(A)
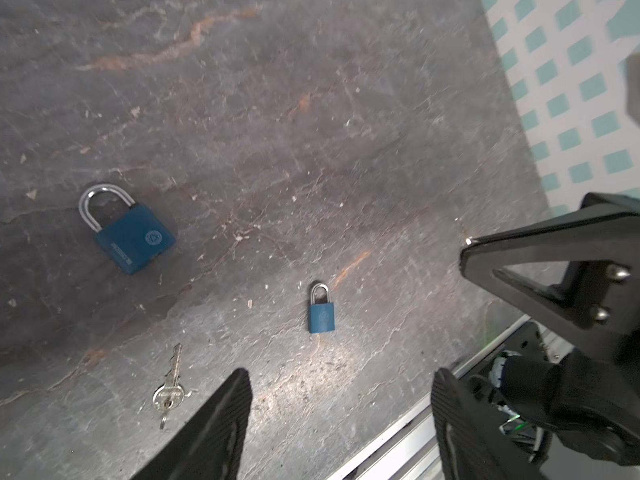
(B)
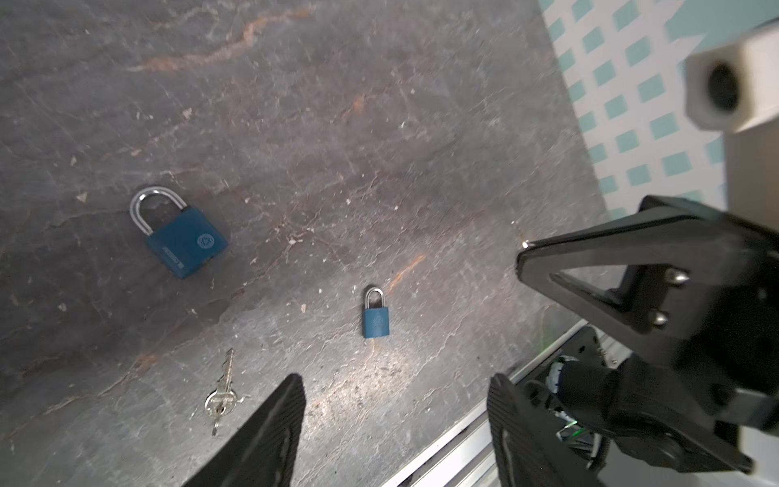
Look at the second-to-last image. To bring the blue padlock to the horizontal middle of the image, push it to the right.
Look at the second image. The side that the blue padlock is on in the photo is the left.
